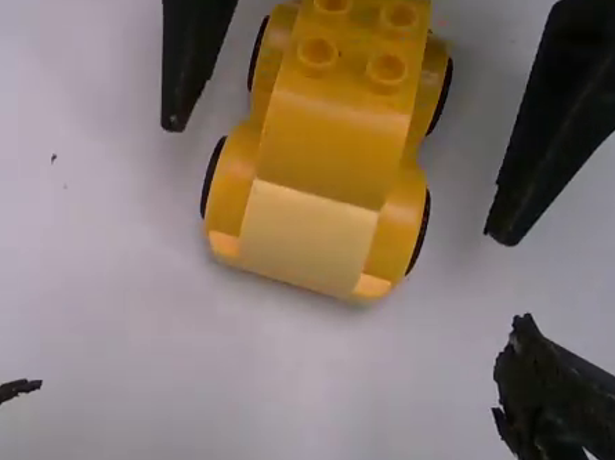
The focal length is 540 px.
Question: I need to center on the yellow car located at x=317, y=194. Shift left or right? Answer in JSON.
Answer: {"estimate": "right"}

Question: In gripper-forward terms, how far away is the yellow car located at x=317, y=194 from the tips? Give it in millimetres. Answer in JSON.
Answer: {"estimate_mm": 46}

